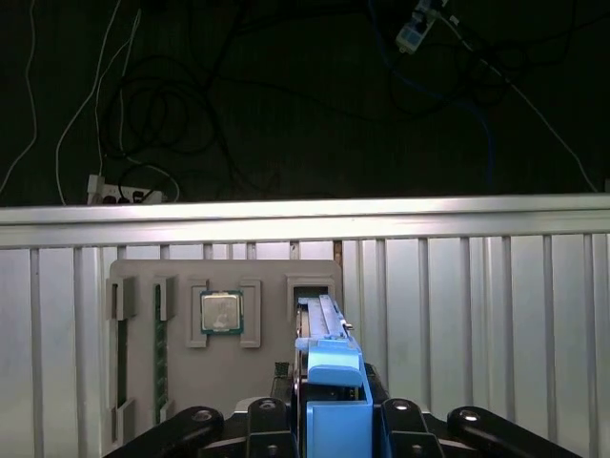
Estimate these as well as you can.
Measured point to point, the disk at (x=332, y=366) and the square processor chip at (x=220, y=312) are 21.6 centimetres apart.
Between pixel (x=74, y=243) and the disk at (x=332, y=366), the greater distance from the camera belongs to pixel (x=74, y=243).
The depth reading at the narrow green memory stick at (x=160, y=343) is 32.4 centimetres.
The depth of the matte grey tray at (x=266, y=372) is 33.8 centimetres.
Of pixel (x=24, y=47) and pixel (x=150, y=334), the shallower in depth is pixel (x=150, y=334).
